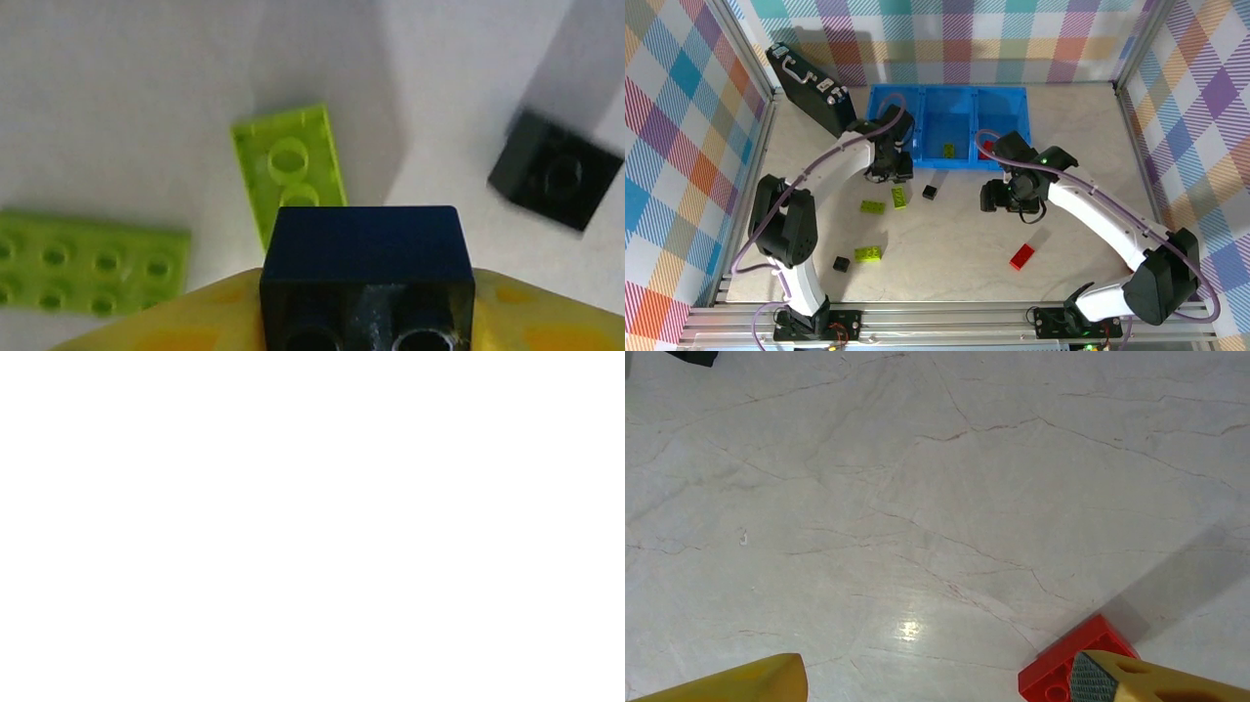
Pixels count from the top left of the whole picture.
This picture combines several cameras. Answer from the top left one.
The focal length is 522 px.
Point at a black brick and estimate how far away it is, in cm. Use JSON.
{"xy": [364, 292], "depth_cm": 7.5}
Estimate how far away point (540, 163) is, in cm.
16.8
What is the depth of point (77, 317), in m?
0.18
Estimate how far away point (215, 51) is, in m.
0.17
